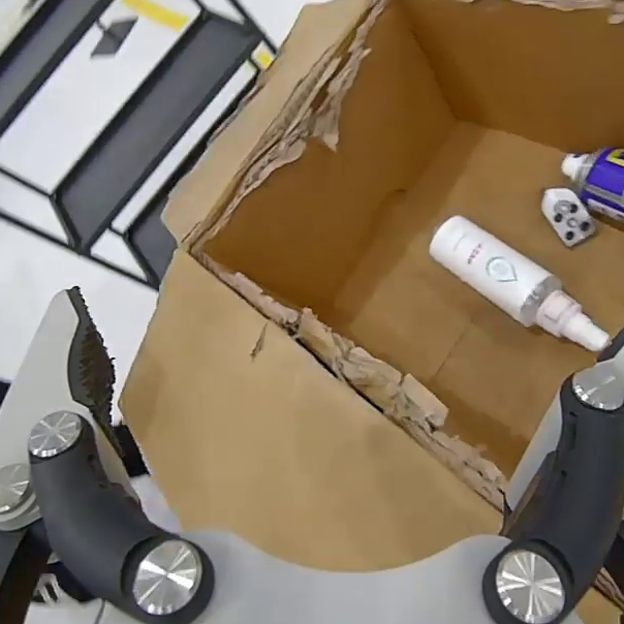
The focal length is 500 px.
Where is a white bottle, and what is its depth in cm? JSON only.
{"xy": [521, 287], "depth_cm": 32.4}
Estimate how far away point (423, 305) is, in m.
0.392
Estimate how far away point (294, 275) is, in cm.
37.7
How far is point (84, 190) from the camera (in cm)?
135.6
